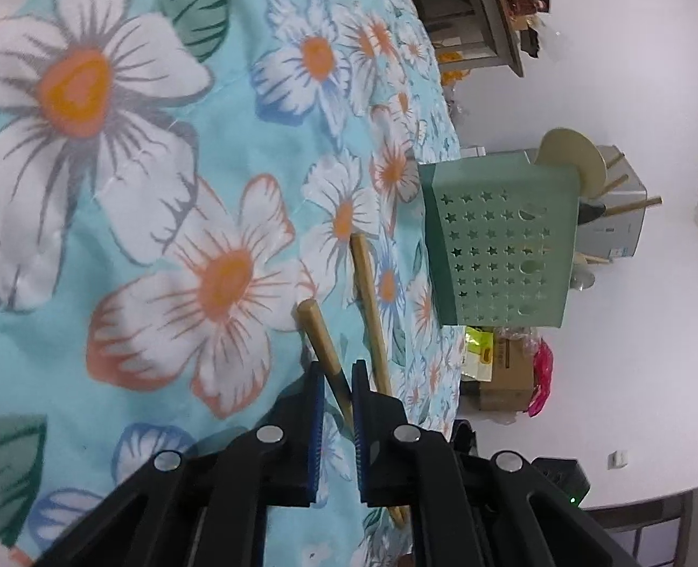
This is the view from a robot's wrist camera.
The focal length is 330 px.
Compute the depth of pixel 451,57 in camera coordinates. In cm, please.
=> 152.0 centimeters
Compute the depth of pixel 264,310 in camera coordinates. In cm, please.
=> 9.1 centimeters
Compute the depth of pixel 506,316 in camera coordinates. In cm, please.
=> 32.3 centimeters
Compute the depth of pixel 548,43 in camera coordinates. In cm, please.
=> 130.3 centimeters
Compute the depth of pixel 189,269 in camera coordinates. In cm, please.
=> 6.7 centimeters
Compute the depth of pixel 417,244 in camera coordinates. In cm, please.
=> 21.5 centimeters
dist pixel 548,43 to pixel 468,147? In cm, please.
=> 101.0 centimeters
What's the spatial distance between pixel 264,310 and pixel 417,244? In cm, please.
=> 14.6 centimeters
